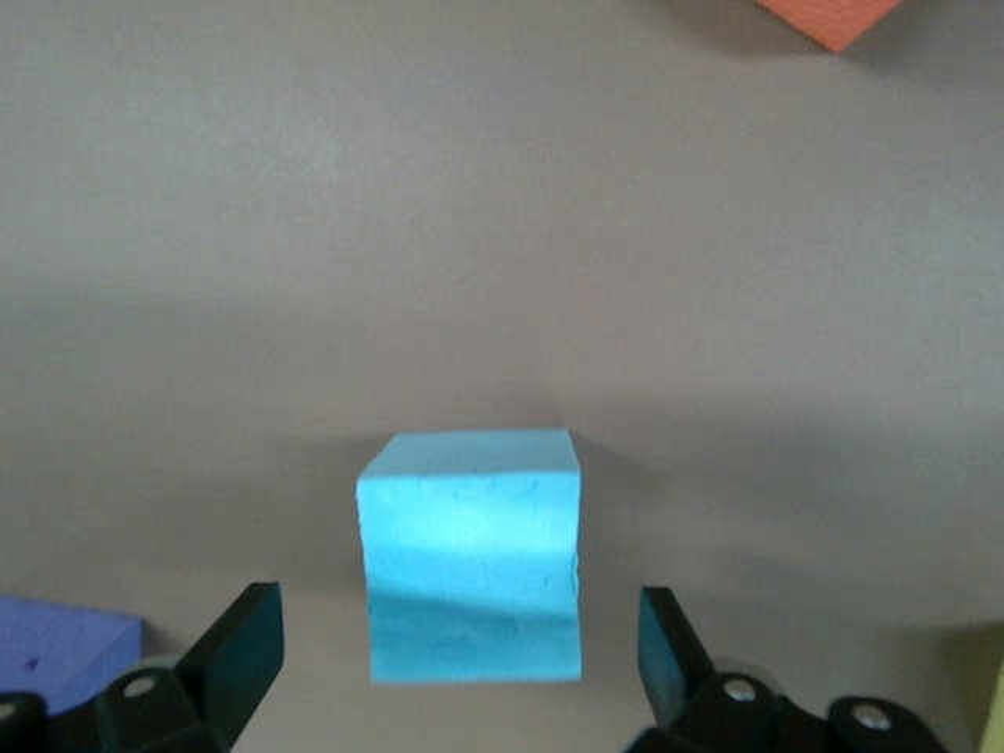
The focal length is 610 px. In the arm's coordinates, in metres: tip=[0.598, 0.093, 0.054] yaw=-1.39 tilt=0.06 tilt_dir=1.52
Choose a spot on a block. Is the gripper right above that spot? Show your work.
Block: pixel (471, 549)
Where the gripper would land: (467, 594)
Gap right in the picture ~ 0.001 m
Gap up in the picture ~ 0.013 m
Picture right, in the arm's axes = (cos(yaw), sin(yaw)) = (cos(-1.39), sin(-1.39)) = (0.180, -0.984)
Picture up, in the arm's axes = (-sin(yaw), cos(yaw)) = (0.984, 0.180)
Move = gap right * picture right + gap up * picture up = 0.001 * (0.180, -0.984) + 0.013 * (0.984, 0.180) = (0.013, 0.001) m
Goal = tip + move = (0.598, 0.093) + (0.013, 0.001) = (0.611, 0.094) m
Distance to move = sqrt(0.013**2 + 0.001**2) = 0.013 m
Lined up (within 0.02 m)? 0.013 < 0.02, so yes
